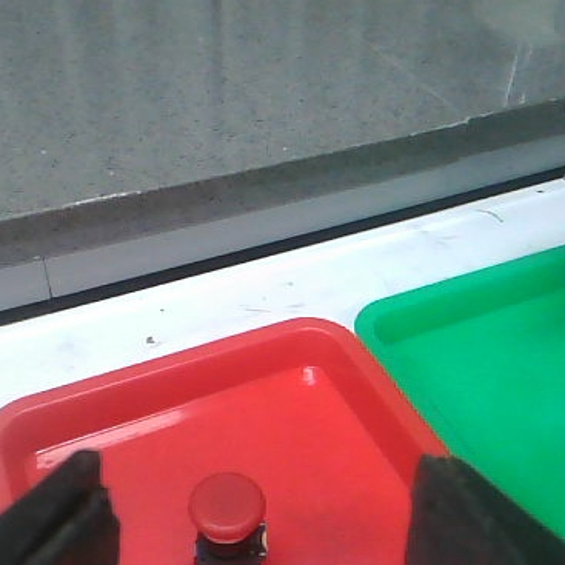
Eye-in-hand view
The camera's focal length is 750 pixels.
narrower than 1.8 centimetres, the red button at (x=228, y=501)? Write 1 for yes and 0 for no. 0
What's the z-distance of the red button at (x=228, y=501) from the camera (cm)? Approximately 37.5 centimetres.
